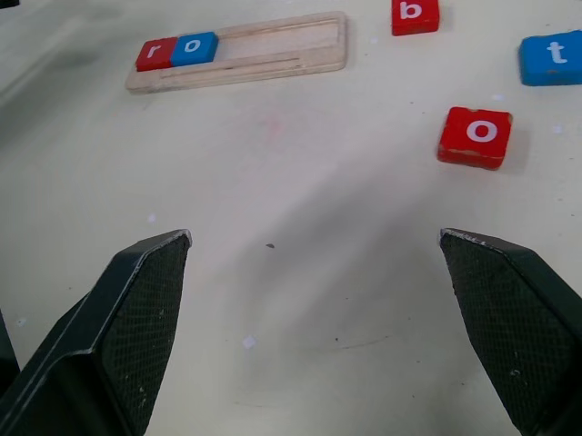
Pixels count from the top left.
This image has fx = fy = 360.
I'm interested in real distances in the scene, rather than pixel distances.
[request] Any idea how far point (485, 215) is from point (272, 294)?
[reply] 101 mm.
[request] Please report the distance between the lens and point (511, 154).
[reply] 167 mm.
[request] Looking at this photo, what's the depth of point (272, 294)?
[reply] 164 mm.
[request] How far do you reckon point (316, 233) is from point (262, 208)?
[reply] 34 mm.
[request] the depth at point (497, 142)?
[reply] 164 mm.
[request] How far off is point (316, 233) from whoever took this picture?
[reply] 172 mm.
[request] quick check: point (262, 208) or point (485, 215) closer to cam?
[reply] Point (485, 215).
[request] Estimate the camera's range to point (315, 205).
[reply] 179 mm.
